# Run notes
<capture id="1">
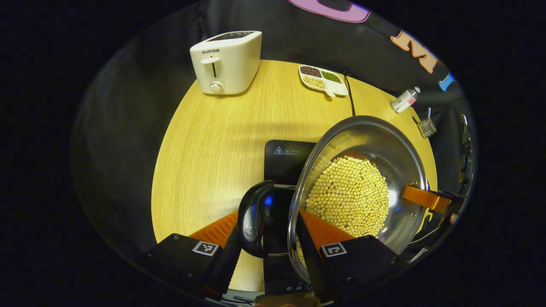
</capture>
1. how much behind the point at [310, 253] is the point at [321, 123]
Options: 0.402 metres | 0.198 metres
0.198 metres
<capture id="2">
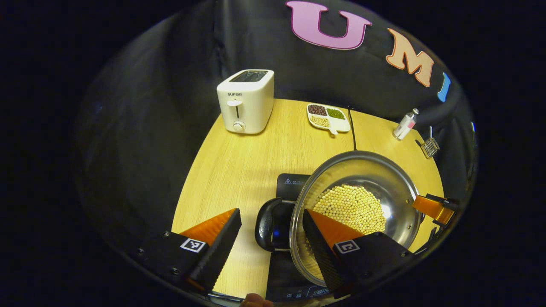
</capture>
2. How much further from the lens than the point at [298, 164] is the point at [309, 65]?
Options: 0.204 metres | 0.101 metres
0.101 metres
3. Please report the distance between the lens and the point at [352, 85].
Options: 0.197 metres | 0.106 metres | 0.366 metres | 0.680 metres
0.366 metres
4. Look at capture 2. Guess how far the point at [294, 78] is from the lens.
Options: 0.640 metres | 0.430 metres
0.430 metres
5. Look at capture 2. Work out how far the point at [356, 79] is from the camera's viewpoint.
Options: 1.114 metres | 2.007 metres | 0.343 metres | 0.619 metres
0.343 metres
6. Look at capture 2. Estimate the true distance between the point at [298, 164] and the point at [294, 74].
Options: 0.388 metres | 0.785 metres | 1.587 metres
0.388 metres
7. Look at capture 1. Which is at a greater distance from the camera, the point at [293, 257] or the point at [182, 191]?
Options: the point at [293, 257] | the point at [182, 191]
the point at [182, 191]
